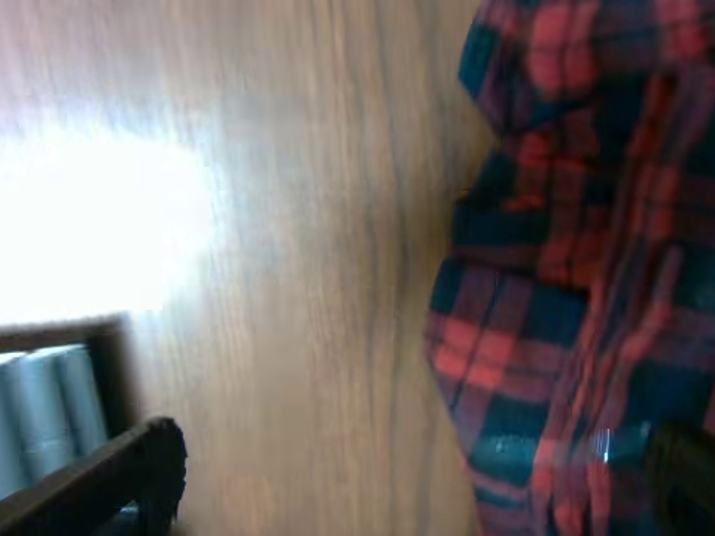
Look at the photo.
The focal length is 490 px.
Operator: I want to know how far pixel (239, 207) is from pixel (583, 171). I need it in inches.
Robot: 5.5 inches
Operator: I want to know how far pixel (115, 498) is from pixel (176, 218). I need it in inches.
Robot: 5.5 inches
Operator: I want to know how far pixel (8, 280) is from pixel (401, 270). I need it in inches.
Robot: 6.3 inches
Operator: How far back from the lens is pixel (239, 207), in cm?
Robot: 20.8 centimetres
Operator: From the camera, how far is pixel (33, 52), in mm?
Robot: 188 millimetres
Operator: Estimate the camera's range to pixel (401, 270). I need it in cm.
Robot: 22.0 centimetres
